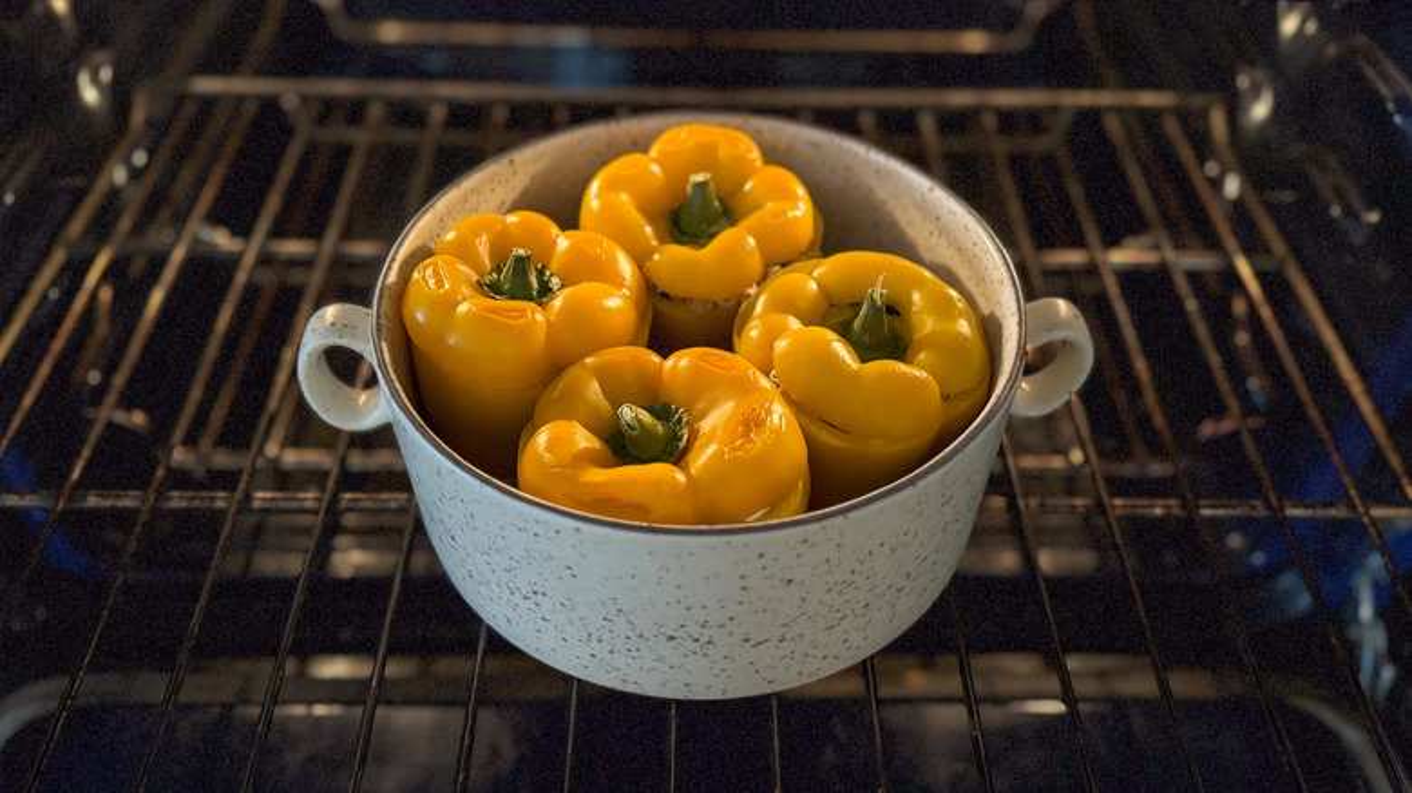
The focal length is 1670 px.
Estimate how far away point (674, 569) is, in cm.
51.5
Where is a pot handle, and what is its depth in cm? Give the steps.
Location: (326, 381)
Edge pixels: (328, 306), (350, 429)
Size in the image = sqrt((350 - 328)**2 + (429 - 306)**2) = 125 px
Actual size ~ 4.5 cm
Distance = focal length * actual size / size in the image = 1670 * 4.5 / 125 = 60.1 cm
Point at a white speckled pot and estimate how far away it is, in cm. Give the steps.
Location: (728, 569)
Edge pixels: (419, 498), (1087, 373)
Size in the image = sqrt((1087 - 419)**2 + (498 - 373)**2) = 680 px
Actual size ~ 22.7 cm
Distance = focal length * actual size / size in the image = 1670 * 22.7 / 680 = 55.7 cm
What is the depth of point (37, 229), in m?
0.71
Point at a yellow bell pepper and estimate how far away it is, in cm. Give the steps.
Location: (667, 439)
Edge pixels: (525, 428), (804, 453)
Size in the image = sqrt((804 - 525)**2 + (453 - 428)**2) = 280 px
Actual size ~ 9.2 cm
Distance = focal length * actual size / size in the image = 1670 * 9.2 / 280 = 54.9 cm
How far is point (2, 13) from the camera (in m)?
0.69
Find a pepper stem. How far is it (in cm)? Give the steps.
Location: (873, 328)
Edge pixels: (869, 286), (878, 359)
Size in the image = sqrt((878 - 869)**2 + (359 - 286)**2) = 74 px
Actual size ~ 2.6 cm
Distance = focal length * actual size / size in the image = 1670 * 2.6 / 74 = 58.7 cm
